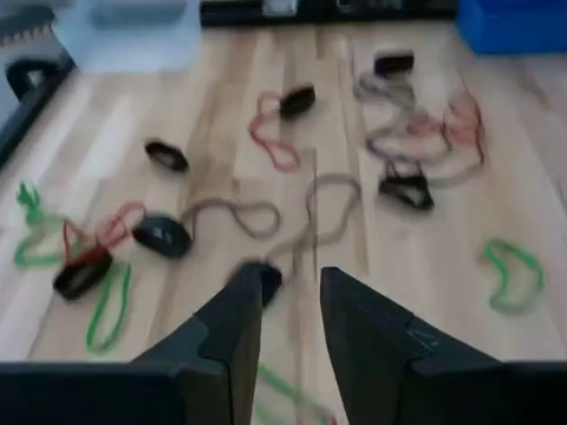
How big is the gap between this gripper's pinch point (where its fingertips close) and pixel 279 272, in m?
0.205

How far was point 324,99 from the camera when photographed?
18.67 inches

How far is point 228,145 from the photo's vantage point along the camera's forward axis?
42.9 centimetres

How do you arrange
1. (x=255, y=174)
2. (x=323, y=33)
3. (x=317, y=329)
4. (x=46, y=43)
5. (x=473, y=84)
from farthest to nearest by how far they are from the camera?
1. (x=46, y=43)
2. (x=323, y=33)
3. (x=473, y=84)
4. (x=255, y=174)
5. (x=317, y=329)

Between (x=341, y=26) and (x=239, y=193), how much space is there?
354 mm

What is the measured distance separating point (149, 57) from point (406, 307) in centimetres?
45.7

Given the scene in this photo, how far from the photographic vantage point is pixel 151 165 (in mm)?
413

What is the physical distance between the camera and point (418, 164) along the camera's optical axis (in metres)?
0.400

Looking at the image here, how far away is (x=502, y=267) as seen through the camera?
0.323 metres

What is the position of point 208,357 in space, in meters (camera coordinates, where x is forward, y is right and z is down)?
(0.059, -0.012, 0.023)

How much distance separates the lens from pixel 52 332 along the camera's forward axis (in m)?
0.296

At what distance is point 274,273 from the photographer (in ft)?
1.012

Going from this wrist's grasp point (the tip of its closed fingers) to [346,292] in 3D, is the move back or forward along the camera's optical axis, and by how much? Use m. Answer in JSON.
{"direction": "back", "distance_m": 0.021}

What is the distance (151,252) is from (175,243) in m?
0.034

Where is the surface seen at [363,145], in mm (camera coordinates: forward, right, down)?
(421, 85, -72)

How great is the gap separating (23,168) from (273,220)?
11.85 inches

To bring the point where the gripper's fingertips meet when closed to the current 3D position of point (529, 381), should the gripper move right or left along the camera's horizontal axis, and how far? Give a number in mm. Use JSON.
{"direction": "right", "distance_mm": 21}

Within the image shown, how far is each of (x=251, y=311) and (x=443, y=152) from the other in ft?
1.255

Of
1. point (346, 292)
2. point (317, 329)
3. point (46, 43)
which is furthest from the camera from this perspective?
point (46, 43)

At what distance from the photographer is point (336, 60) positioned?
0.528 metres

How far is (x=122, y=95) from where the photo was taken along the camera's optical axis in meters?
0.500

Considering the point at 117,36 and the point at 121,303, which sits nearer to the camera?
the point at 121,303

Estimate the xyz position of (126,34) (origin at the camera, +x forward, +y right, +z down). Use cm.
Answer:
(49.4, -20.8, -23.6)

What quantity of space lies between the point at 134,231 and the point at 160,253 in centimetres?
3.0

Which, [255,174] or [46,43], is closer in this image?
[255,174]

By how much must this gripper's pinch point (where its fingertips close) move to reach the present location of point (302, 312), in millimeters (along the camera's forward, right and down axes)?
(194, 12, 59)

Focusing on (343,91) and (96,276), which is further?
(343,91)
